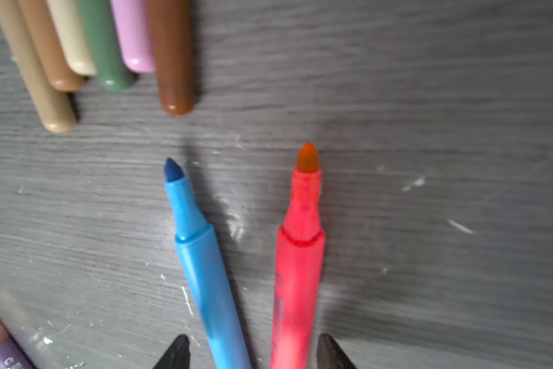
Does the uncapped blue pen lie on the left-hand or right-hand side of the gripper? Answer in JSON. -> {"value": "left"}
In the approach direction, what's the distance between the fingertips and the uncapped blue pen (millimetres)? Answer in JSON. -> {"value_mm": 8}
